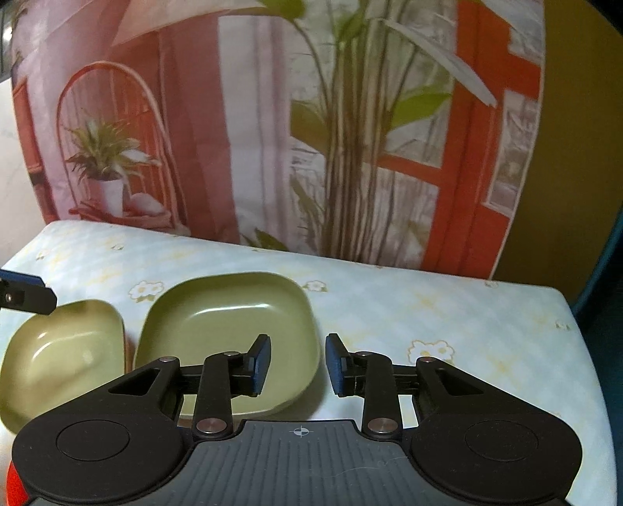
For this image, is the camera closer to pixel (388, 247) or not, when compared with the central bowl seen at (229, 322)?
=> no
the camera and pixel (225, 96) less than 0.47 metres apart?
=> yes
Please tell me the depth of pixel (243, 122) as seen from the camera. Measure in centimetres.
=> That's 35.3 centimetres.
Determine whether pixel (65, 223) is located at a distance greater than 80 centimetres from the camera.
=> no
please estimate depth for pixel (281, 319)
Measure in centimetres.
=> Pixel (281, 319) sits about 26.2 centimetres away.
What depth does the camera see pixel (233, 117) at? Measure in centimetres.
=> Looks like 35.4 centimetres.
